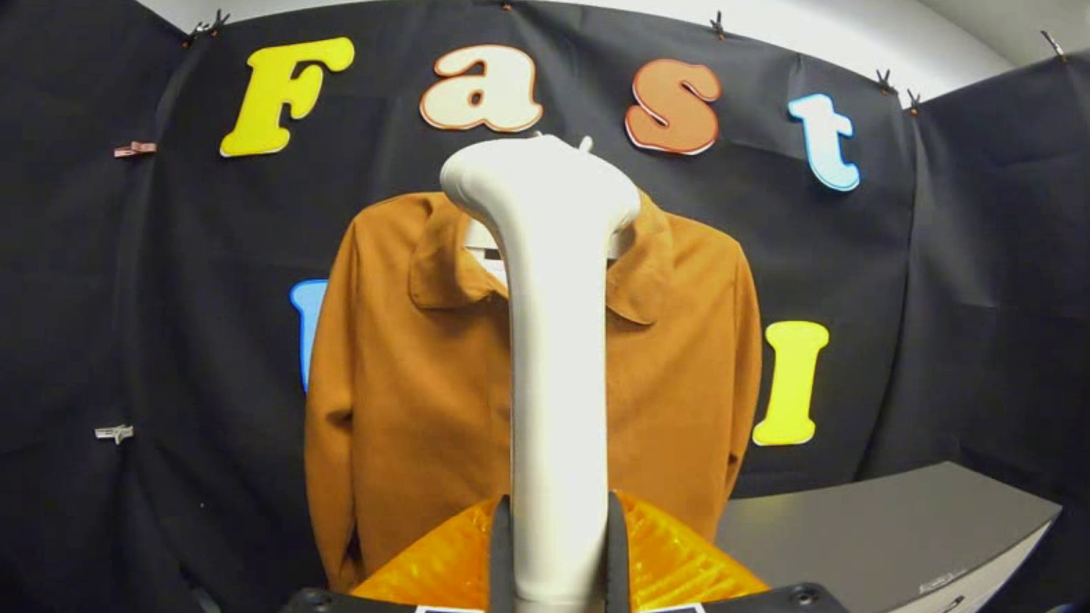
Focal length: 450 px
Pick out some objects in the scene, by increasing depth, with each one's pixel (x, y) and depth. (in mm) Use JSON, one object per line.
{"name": "brown shirt", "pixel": [408, 418], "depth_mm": 380}
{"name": "yellow letter", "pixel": [292, 75], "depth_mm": 744}
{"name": "yellow letter", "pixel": [491, 86], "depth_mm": 804}
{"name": "brown letter", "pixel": [671, 114], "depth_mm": 849}
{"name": "blue letter", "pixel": [822, 126], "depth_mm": 879}
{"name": "yellow letter", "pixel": [797, 345], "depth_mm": 898}

